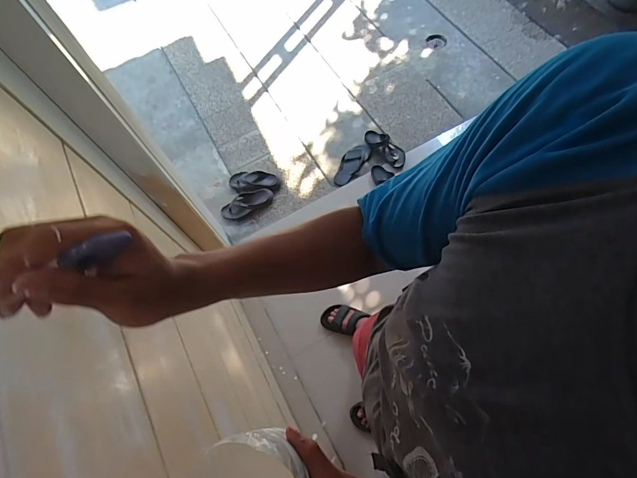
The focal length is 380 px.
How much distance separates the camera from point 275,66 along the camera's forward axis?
7.756 ft

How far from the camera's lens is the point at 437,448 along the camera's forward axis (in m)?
0.302

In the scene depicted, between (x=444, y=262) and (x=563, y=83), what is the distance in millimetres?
143

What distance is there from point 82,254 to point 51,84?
684 mm

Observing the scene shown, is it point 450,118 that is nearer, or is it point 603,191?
point 603,191

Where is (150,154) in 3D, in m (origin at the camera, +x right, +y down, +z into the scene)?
(-0.440, -0.222, 1.010)

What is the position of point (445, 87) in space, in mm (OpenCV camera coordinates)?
(744, -889, 2167)

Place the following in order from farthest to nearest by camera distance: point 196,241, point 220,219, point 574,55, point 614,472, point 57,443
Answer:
point 220,219 → point 196,241 → point 57,443 → point 574,55 → point 614,472

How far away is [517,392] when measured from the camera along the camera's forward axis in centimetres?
21.2

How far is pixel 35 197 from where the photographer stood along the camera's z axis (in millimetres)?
523

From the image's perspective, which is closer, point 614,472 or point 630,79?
point 614,472

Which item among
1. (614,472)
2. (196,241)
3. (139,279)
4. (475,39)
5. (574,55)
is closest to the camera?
(614,472)

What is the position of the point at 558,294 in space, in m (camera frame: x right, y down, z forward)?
(0.128, 0.029, 0.195)

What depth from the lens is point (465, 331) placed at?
0.248 metres

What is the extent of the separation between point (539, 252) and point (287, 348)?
4.768 ft

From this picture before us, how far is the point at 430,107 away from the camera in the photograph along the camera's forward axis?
211.2 centimetres

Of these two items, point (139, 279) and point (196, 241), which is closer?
point (139, 279)

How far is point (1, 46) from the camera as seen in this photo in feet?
2.142

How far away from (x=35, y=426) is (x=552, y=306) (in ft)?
1.337

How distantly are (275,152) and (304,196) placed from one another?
1.088 ft

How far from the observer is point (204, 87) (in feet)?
7.710

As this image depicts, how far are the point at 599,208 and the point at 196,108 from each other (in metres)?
2.402

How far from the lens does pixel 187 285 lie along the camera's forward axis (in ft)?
1.050
